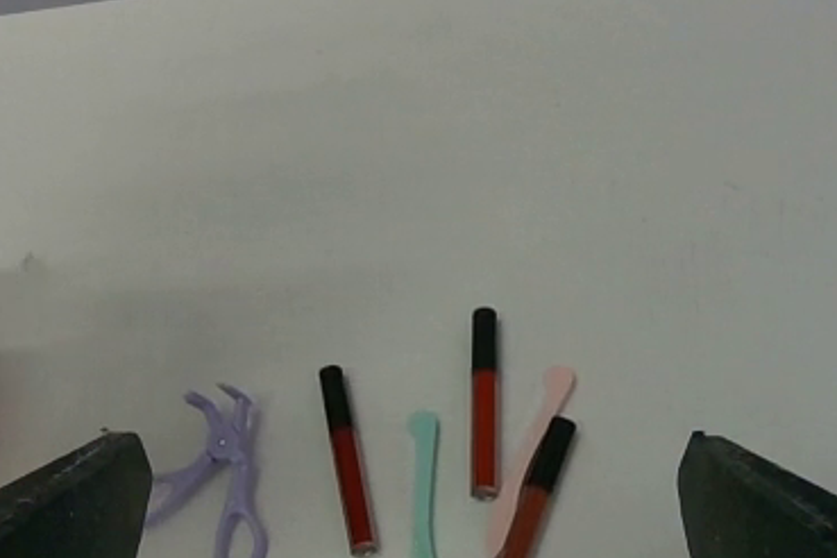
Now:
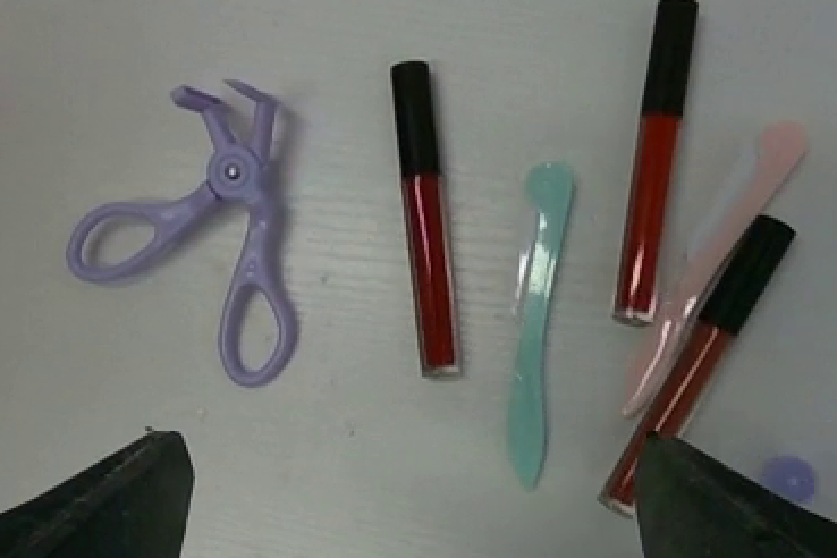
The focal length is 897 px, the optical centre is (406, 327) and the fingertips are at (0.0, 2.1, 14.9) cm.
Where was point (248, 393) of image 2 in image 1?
out of view
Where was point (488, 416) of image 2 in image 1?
out of view
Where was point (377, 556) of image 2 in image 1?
out of view
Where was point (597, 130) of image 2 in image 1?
[448, 392]
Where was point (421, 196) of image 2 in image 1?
[342, 440]
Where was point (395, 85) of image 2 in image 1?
[322, 380]
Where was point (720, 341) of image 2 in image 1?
[541, 496]
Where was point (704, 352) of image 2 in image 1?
[532, 506]
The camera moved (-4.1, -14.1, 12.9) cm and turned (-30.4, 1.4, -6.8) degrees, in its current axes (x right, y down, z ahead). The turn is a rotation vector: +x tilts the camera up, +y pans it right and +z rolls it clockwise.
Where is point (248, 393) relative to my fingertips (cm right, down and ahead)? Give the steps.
In image 1: out of view, so can't triangulate
Depth by eye: about 30.4 cm
Right of the camera = (x - centre x) * depth / focal length = (248 - 406) * 30.4 / 897 = -5.4 cm
Down from the camera = (y - centre y) * depth / focal length = (393 - 327) * 30.4 / 897 = 2.2 cm
From the fingertips = (right, down, depth) - fingertips = (-5.4, 2.2, 30.4) - (0.0, 2.1, 14.9) = (-5.4, 0.1, 15.5) cm
Between the fingers? no
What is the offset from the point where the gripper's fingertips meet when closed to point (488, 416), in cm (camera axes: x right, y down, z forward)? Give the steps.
In image 1: out of view, so can't triangulate
Depth by eye: about 29.2 cm
Right of the camera = (x - centre x) * depth / focal length = (488 - 406) * 29.2 / 897 = 2.7 cm
Down from the camera = (y - centre y) * depth / focal length = (416 - 327) * 29.2 / 897 = 2.9 cm
From the fingertips = (right, down, depth) - fingertips = (2.7, 2.9, 29.2) - (0.0, 2.1, 14.9) = (2.7, 0.8, 14.3) cm
Between the fingers? no
